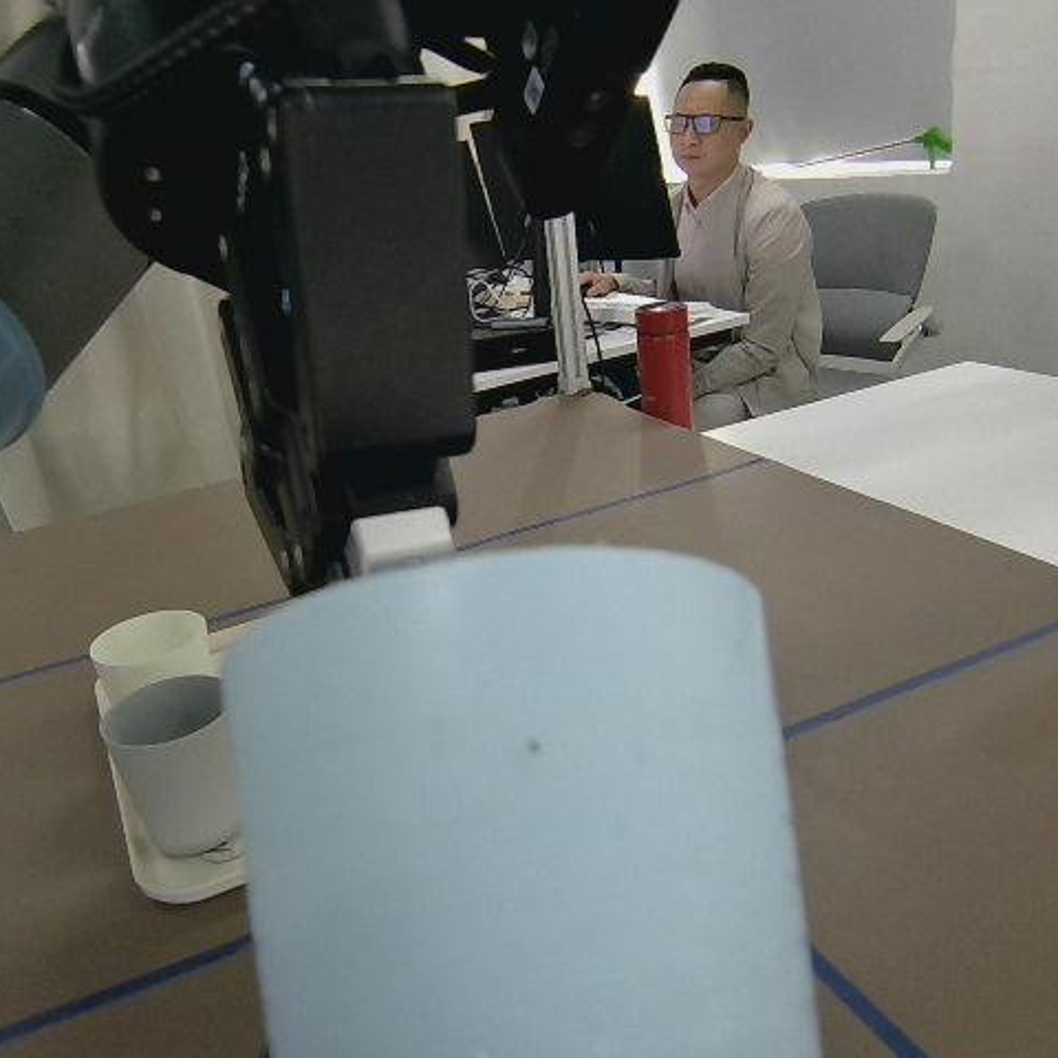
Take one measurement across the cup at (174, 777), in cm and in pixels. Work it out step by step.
Real span: about 10.1 cm
Edge pixels: (155, 681), (189, 854)
Apparent span = sqrt((189 - 155)^2 + (854 - 681)^2) = 176 px
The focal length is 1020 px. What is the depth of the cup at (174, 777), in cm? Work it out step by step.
Depth = focal length * real span / apparent span = 1020 * 10.1 / 176 = 58.5 cm
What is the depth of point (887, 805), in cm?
54.7
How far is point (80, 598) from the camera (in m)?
0.984
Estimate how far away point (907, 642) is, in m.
0.693
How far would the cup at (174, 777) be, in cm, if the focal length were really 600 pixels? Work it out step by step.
Depth = focal length * real span / apparent span = 600 * 10.1 / 176 = 34.4 cm
